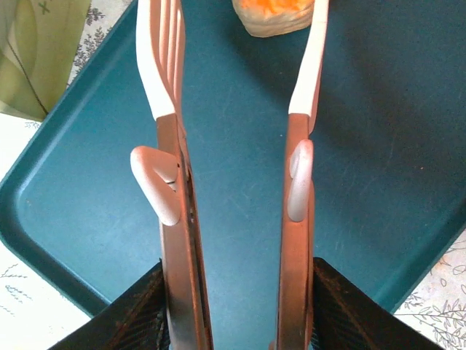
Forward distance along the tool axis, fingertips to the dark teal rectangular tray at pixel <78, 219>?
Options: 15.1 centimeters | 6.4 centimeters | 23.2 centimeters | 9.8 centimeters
9.8 centimeters
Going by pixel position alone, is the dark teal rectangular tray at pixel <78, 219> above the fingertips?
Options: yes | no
yes
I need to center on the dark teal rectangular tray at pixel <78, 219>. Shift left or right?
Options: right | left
left
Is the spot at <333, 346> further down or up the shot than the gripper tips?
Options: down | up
down
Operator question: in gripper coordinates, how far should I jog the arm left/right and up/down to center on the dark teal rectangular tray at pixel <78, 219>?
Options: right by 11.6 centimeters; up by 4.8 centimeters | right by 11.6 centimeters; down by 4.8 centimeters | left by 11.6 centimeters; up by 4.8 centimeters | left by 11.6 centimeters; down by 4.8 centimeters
left by 11.6 centimeters; down by 4.8 centimeters
